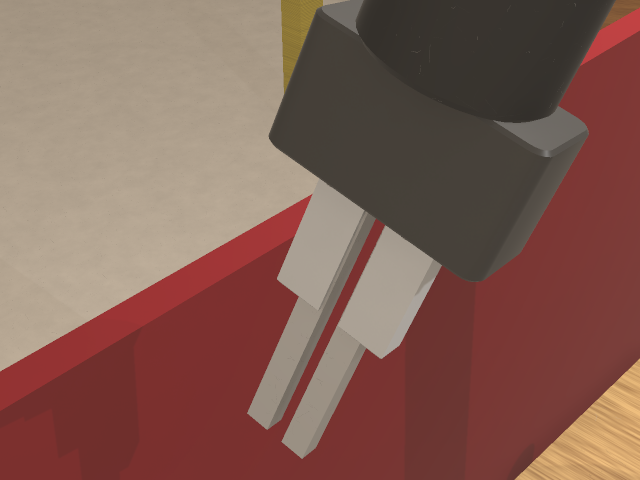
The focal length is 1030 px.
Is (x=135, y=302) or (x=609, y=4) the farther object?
(x=135, y=302)

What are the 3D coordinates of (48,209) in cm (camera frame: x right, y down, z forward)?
(-70.2, -7.9, 266.8)

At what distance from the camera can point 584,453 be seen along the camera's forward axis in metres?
0.883

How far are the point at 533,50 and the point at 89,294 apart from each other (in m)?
2.157

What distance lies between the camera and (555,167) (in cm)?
33.3

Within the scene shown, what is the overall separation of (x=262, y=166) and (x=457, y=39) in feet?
8.336

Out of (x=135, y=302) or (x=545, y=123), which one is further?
(x=135, y=302)

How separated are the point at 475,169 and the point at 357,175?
0.045m

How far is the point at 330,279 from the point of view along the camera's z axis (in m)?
0.395

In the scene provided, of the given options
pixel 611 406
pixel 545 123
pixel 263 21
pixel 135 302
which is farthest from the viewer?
pixel 263 21

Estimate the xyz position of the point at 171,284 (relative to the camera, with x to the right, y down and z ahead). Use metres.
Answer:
(-0.067, 0.020, 0.469)

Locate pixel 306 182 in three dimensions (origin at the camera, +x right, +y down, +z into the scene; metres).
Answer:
(-0.036, -0.154, 2.765)

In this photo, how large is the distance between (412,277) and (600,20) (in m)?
0.112

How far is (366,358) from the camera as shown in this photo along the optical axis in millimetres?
598

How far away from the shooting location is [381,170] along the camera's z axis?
13.78 inches

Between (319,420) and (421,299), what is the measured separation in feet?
0.239

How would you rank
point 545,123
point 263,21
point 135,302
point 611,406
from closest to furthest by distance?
point 545,123 < point 135,302 < point 611,406 < point 263,21

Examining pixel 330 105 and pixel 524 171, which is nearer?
pixel 524 171

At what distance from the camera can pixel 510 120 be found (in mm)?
323

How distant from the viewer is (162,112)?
10.171 ft

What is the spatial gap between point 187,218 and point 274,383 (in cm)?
222.3

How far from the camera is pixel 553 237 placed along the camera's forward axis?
72.5cm

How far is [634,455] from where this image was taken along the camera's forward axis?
2.890 feet
